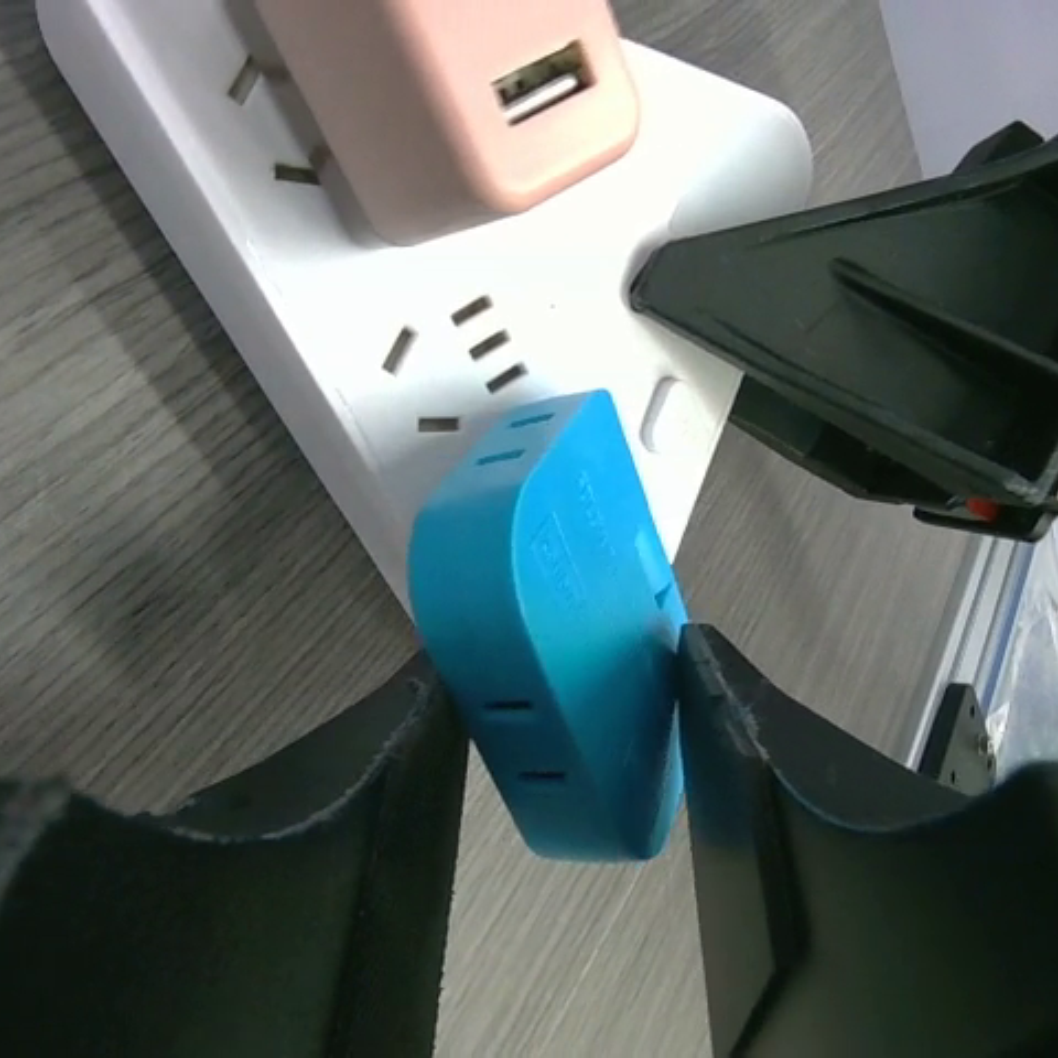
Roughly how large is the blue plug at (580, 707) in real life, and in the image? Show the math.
True size ≈ 6.3 cm
Edge pixels: (487, 431), (632, 859)
Apparent size = √((632 − 487)² + (859 − 431)²) = 452 px
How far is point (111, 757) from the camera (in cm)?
13.1
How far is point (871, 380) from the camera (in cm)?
16.2
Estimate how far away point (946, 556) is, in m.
0.429
